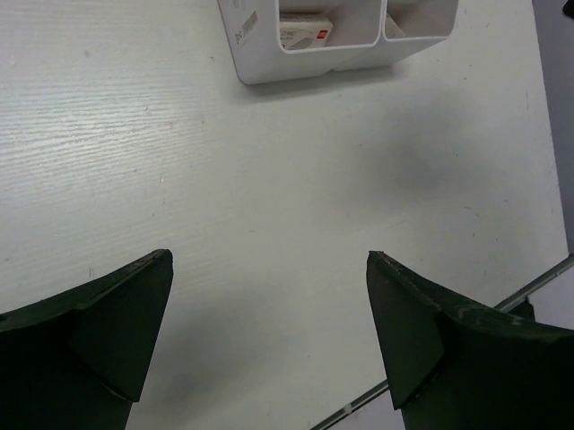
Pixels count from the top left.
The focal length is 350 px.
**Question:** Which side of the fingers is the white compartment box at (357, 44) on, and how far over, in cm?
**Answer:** For the white compartment box at (357, 44): 6.8 cm right.

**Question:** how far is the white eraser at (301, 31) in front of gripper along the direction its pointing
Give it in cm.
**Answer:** The white eraser at (301, 31) is 21.9 cm ahead.

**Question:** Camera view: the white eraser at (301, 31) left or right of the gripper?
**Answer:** My answer: right.

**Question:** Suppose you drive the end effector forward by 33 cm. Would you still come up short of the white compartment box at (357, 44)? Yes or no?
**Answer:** no

